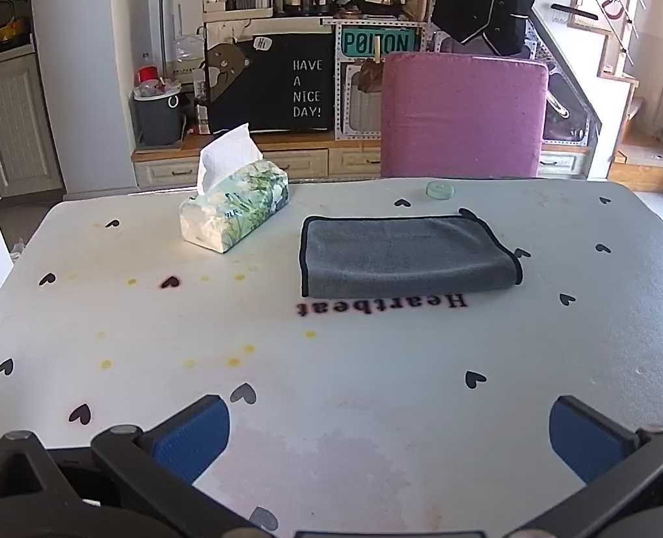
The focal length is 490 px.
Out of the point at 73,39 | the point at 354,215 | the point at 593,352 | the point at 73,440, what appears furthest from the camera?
the point at 73,39

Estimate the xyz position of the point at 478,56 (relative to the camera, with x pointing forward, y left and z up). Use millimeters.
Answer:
(1995, -648, 984)

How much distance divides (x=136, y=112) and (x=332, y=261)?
2024 millimetres

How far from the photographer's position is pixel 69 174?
2266 millimetres

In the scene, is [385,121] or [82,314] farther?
[385,121]

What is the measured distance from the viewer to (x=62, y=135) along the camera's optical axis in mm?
2134

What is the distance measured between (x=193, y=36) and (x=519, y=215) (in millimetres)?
2223

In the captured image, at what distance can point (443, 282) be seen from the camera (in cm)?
63.3

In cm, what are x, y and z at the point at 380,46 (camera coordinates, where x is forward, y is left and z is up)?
(201.9, -20.1, 100.6)

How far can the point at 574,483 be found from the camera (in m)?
0.395

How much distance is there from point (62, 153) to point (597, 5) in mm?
2777

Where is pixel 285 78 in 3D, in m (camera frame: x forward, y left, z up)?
(2.157, 0.233, 0.896)

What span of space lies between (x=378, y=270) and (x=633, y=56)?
2.686 m

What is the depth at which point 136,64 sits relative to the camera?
2186 millimetres

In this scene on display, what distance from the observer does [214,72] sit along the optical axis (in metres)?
2.135

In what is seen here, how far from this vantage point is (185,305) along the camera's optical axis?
24.41 inches

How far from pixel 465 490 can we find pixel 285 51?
209.4cm

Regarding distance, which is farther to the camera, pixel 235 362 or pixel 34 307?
pixel 34 307

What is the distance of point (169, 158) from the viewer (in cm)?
227.4

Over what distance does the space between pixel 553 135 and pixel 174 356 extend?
2408 mm

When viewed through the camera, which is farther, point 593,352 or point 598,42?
point 598,42

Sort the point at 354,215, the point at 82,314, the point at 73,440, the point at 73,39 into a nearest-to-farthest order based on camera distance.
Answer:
the point at 73,440
the point at 82,314
the point at 354,215
the point at 73,39

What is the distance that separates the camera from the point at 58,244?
0.740 metres
